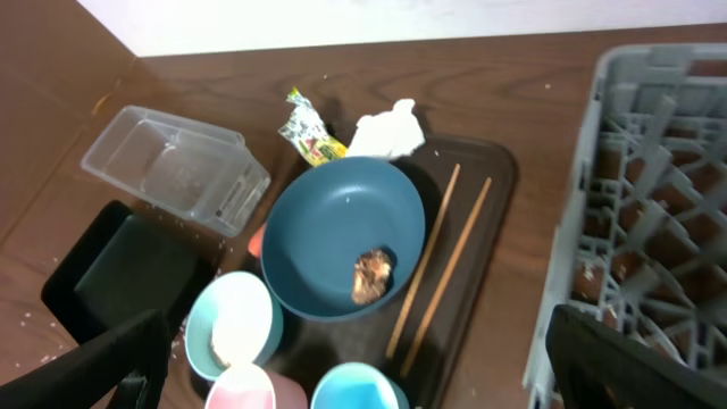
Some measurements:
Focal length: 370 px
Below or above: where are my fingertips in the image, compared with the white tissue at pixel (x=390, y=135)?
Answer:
below
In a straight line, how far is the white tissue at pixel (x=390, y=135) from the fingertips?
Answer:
41.9 cm
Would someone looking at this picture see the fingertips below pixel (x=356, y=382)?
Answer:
no
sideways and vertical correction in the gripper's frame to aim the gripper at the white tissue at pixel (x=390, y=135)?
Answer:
right: 3.7 cm, down: 5.2 cm
